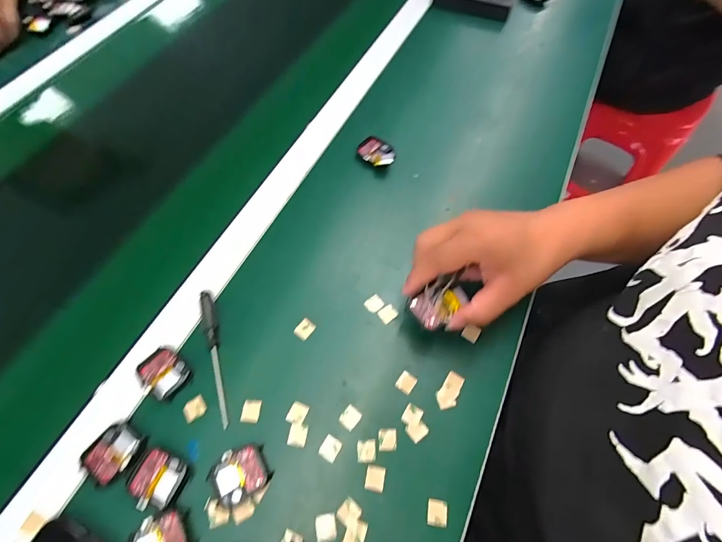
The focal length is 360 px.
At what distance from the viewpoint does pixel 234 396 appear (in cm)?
32.8

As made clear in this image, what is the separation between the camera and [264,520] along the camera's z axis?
288 mm

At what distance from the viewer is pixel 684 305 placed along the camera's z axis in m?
0.225

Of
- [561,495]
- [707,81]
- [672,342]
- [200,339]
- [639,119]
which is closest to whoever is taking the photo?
[672,342]

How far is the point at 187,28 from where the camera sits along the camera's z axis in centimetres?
91.4

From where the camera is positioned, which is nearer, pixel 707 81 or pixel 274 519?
pixel 274 519

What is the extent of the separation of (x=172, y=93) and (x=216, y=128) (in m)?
0.148

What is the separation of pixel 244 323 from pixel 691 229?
375mm

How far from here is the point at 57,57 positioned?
615 millimetres

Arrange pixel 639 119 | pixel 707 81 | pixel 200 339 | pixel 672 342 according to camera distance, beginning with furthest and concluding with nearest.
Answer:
pixel 639 119, pixel 707 81, pixel 200 339, pixel 672 342

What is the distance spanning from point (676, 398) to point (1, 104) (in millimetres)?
939

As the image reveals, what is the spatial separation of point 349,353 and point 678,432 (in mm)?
241

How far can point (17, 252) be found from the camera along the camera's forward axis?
508 millimetres

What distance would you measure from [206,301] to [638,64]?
3.390 ft

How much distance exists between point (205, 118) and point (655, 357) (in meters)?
1.244

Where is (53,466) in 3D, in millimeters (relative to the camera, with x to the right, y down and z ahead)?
(-258, 165, 299)

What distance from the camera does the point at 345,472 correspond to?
30.2 cm

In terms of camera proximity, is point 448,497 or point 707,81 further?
point 707,81

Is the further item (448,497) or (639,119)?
(639,119)

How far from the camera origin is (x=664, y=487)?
0.666 ft

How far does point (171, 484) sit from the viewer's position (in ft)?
0.953

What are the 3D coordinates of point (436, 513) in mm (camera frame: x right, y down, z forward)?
(61, 196, 289)

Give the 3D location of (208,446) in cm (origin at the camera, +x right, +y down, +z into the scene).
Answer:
(-13.2, 15.3, 30.9)
